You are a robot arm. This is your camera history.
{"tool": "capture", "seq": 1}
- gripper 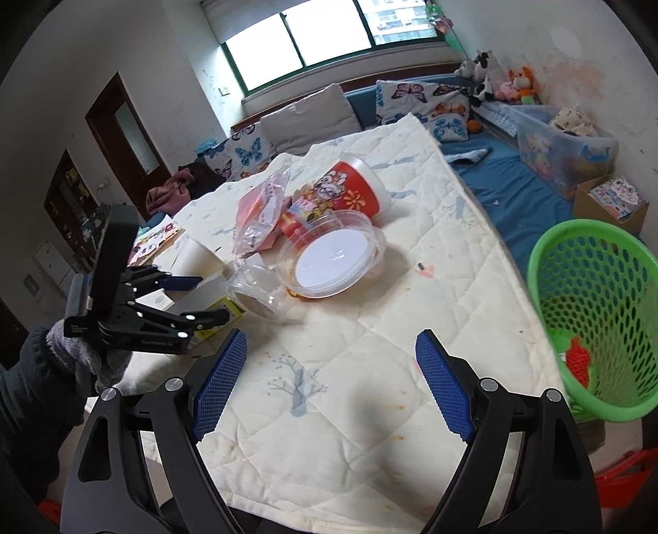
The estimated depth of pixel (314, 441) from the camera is 147 mm.
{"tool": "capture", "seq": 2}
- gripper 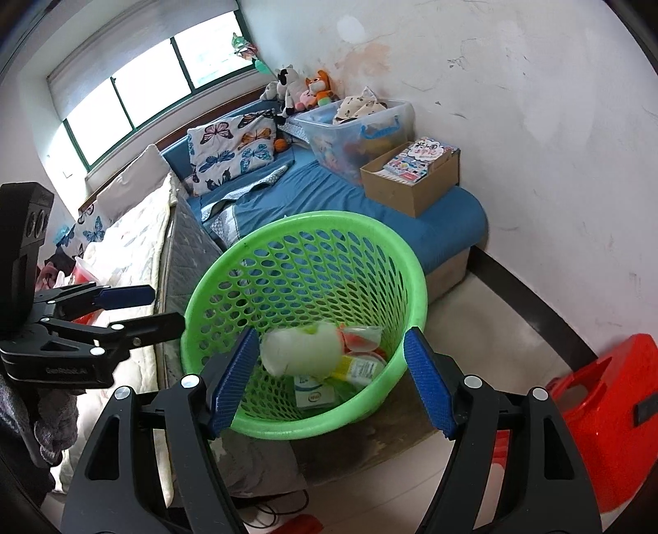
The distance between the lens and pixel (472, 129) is 574 mm.
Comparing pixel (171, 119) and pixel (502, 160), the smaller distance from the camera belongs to pixel (502, 160).
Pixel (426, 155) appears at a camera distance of 719 mm.
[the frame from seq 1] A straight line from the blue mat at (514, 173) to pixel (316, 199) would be 950 mm long.
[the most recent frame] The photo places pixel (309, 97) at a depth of 1179 mm.
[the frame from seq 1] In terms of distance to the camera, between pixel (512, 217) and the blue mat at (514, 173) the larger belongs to the blue mat at (514, 173).
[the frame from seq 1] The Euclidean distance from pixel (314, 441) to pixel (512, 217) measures 791 mm.
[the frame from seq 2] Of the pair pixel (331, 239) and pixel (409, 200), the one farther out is pixel (409, 200).
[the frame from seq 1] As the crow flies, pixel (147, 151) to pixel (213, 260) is 2964 mm.
